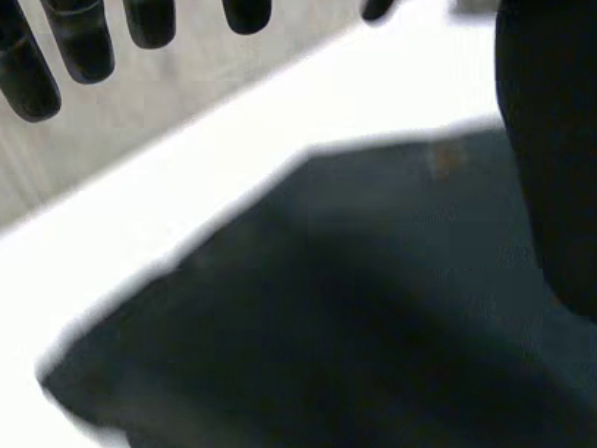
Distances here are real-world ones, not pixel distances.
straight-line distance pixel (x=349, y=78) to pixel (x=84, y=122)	0.299 metres
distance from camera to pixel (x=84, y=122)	0.642 metres
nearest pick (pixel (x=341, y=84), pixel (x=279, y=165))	pixel (x=279, y=165)
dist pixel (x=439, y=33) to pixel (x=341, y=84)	0.130 metres
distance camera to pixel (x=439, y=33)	0.645 metres
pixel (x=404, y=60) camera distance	0.600 metres
